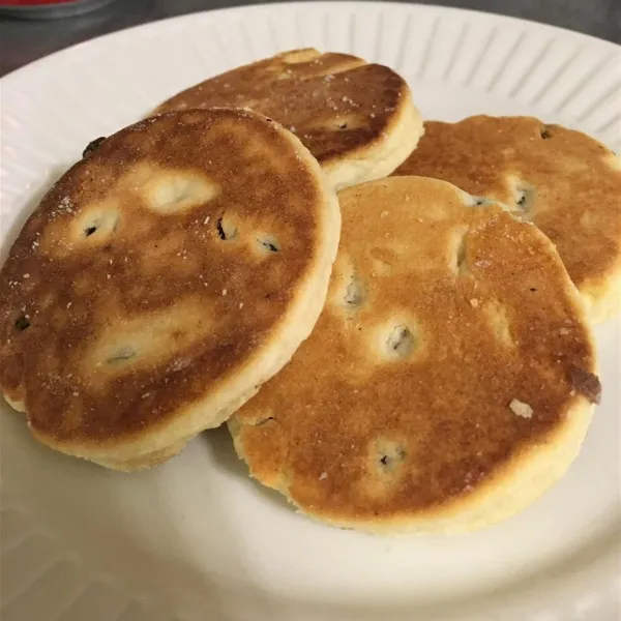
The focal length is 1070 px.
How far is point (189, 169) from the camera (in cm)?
23.0
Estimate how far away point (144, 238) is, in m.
0.22
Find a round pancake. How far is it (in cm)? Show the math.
Position in the image: (427, 370)
Opposite edges: (331, 522), (521, 224)
Span in the image = sqrt((521 - 331)^2 + (522 - 224)^2) = 353 px
True span ≈ 6.8 cm
Depth = focal length * true span / span in the image = 1070 * 6.8 / 353 = 20.6 cm
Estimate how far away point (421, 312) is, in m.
0.21
